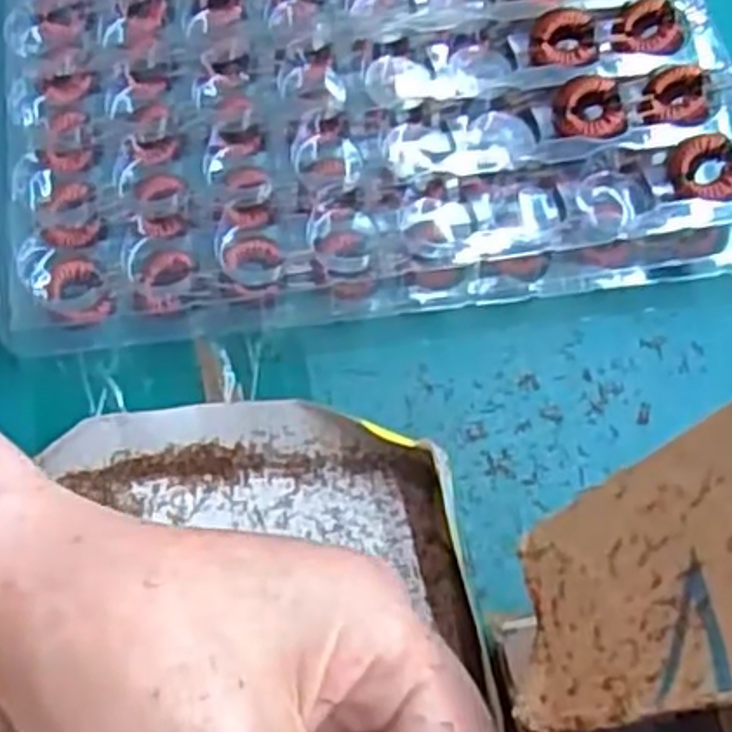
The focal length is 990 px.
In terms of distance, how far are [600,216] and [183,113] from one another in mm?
166

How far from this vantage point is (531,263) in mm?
378

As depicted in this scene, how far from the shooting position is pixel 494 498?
365mm

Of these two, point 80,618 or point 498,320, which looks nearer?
point 80,618

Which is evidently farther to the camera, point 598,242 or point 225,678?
point 598,242

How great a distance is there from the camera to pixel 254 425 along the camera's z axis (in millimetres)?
353

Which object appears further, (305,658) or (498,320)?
(498,320)

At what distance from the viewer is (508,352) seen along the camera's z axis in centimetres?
38.3

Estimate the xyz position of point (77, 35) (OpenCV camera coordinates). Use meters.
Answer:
(-0.118, -0.136, 0.387)

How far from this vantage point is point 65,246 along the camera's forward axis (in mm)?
361

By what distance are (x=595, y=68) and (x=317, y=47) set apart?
11.1 centimetres

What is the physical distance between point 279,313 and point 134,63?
12.3 cm

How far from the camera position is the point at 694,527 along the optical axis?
179 mm

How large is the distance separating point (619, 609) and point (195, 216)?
0.233 meters

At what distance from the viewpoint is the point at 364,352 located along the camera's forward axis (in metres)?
0.379

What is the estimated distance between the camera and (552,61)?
0.386m

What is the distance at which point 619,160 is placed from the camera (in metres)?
0.374

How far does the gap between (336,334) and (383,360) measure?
0.020 m

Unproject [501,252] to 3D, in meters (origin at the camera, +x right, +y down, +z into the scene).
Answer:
(0.051, -0.044, 0.377)

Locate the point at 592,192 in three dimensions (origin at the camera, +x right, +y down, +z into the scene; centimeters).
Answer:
(8.5, -6.7, 37.5)

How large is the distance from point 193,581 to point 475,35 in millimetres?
276
